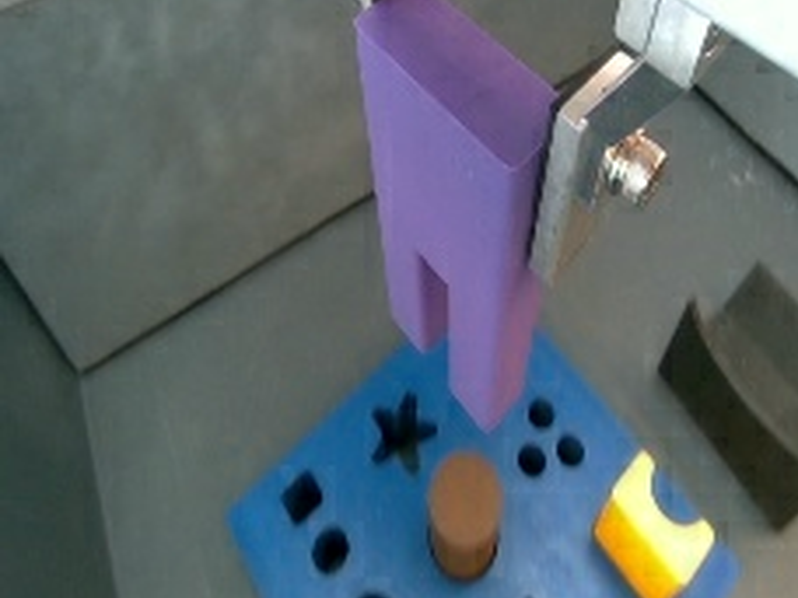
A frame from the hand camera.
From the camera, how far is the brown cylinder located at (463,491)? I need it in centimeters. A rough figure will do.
30
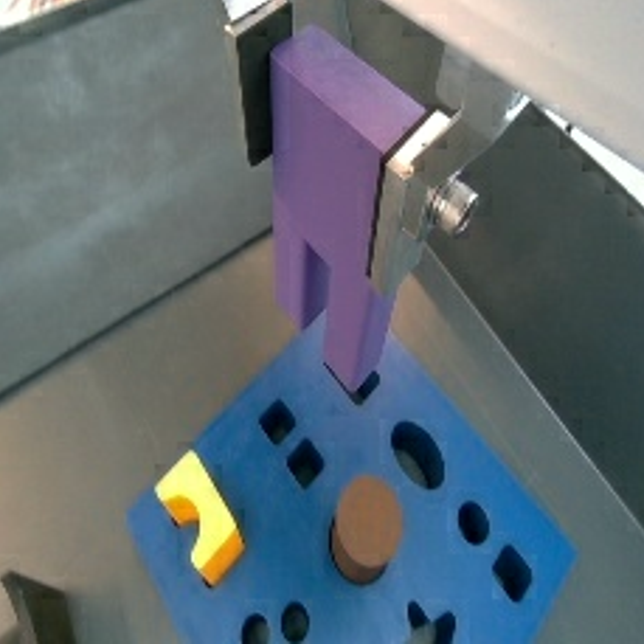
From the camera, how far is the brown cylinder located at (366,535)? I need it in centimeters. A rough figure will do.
26
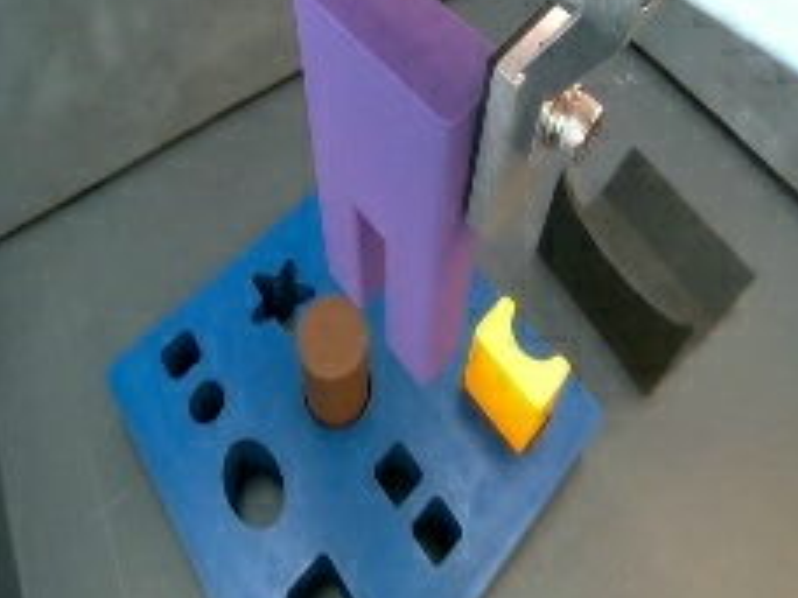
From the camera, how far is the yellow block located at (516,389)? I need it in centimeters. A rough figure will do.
30
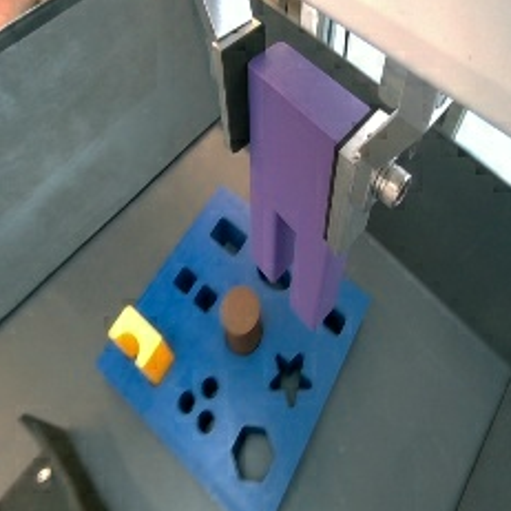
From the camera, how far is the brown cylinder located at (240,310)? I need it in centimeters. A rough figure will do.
35
